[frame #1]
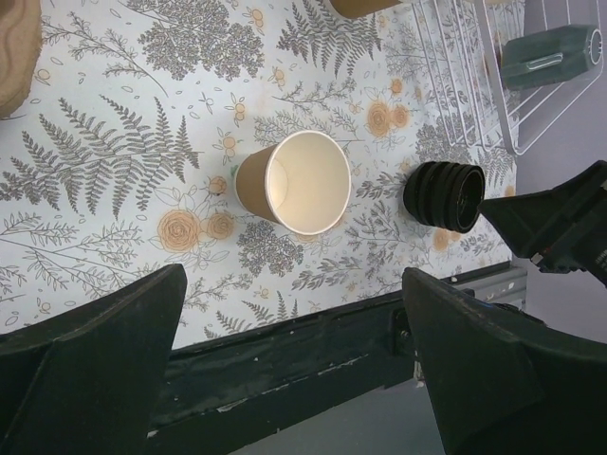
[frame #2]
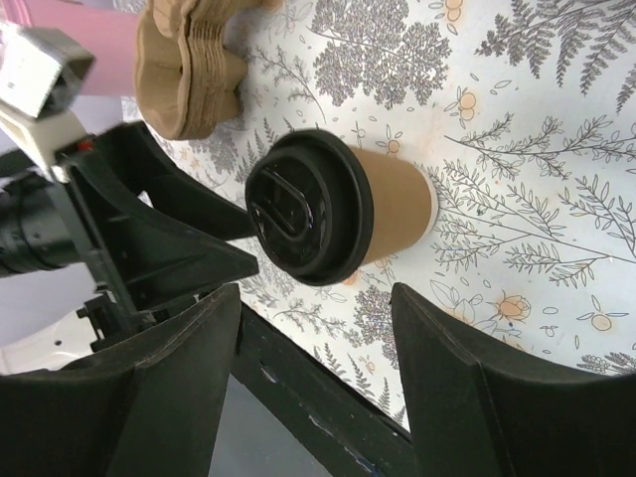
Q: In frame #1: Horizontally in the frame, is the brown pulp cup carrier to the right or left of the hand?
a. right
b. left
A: b
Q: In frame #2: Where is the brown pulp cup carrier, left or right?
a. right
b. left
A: b
